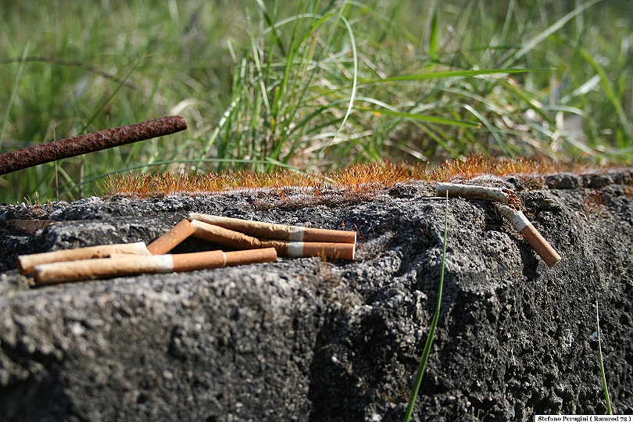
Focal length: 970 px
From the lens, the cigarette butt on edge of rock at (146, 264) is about 317 millimetres away.
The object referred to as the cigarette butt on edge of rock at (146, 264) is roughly 78 millimetres long.
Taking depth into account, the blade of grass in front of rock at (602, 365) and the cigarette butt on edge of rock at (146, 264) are 171 millimetres apart.
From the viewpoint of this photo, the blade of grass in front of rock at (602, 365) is 359 millimetres away.
